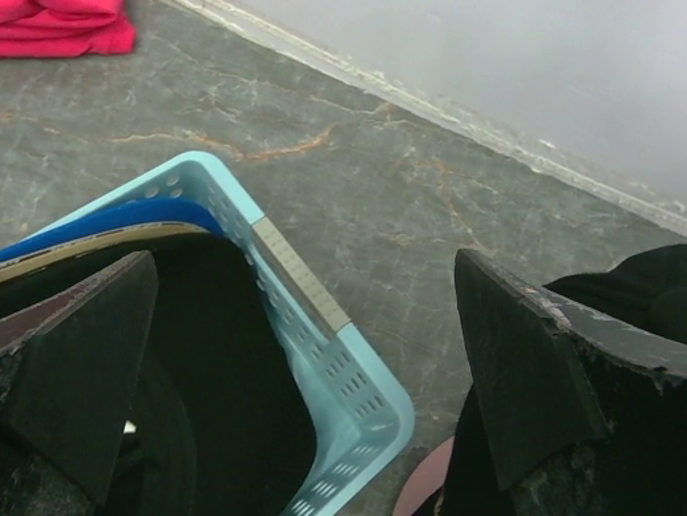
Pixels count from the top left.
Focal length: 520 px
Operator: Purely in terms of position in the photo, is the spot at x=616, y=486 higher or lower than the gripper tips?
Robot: Lower.
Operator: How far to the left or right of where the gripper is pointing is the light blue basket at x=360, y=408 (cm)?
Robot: 3.2 cm right.
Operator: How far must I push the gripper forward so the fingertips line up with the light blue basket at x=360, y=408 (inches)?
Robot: ~0.8 in.
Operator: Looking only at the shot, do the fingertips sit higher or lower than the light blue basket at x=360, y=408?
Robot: Higher.
